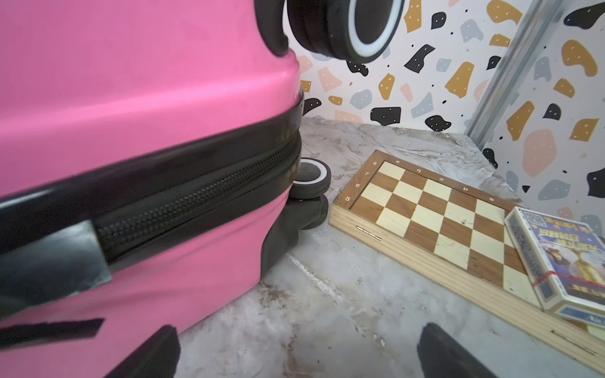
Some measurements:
Query: Determine whether the spot at pixel (x=465, y=217) is positioned at a distance of less than 470 mm from the camera.
Result: Yes
Query: Determine whether the spot at pixel (x=144, y=110) is positioned at a distance of less than 110 mm from the camera.
Result: Yes
Query: Determine whether the spot at pixel (x=314, y=310) is positioned at a distance of less than 450 mm from the camera.
Result: Yes
Query: Determine whether the spot at pixel (x=487, y=114) is positioned at a distance of less than 700 mm from the camera.
Result: Yes
Query: Determine whether the spot at pixel (x=207, y=169) is positioned at a distance of less than 220 mm from the camera.
Result: Yes
Query: Determine whether the spot at pixel (x=236, y=273) is positioned at a distance of less than 290 mm from the camera.
Result: Yes
